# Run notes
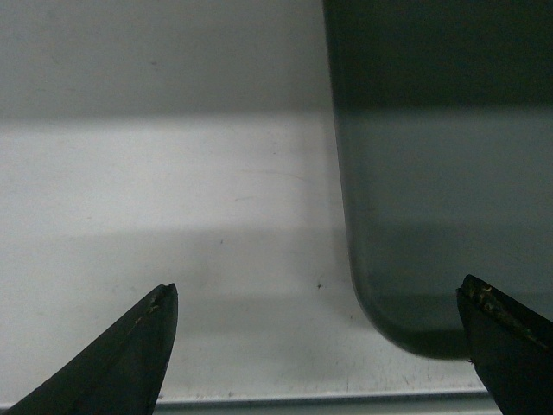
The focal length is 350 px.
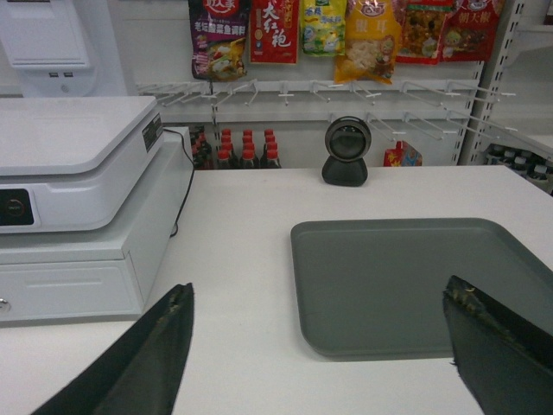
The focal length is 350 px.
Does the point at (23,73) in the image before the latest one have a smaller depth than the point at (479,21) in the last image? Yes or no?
Yes
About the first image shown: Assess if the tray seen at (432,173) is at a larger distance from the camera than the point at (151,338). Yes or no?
Yes
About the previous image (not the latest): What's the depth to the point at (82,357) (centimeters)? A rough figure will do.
Around 7 cm
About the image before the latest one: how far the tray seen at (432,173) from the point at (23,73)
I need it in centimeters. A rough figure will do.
Around 20 cm
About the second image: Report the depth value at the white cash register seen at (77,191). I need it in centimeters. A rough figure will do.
Around 33 cm
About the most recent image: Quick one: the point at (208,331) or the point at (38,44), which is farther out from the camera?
The point at (38,44)
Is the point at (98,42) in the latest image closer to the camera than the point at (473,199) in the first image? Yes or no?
No
